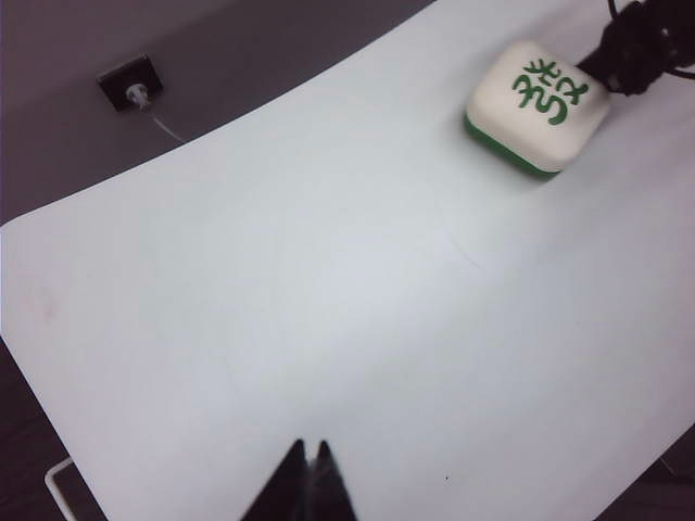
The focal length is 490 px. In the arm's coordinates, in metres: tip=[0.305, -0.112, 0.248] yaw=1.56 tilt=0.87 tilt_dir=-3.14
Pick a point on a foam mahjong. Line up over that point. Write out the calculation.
Foam mahjong: pixel (538, 106)
Where the gripper would land: (344, 451)
Error right in the image ≈ 0.155 m
Error up in the image ≈ 0.276 m
Image right, in the arm's axes = (cos(yaw), sin(yaw)) = (cos(1.56), sin(1.56)) = (0.011, 1.000)
Image up, in the arm's axes = (-sin(yaw), cos(yaw)) = (-1.000, 0.011)
Move = error right * image right + error up * image up = 0.155 * (0.011, 1.000) + 0.276 * (-1.000, 0.011) = (-0.274, 0.158) m
New position = tip + move = (0.305, -0.112) + (-0.274, 0.158) = (0.031, 0.046) m
Length of the move = sqrt((-0.274)^2 + 0.158^2) = 0.316 m
Lined up to begin with (within 0.02 m)? 0.316 >= 0.02, so no
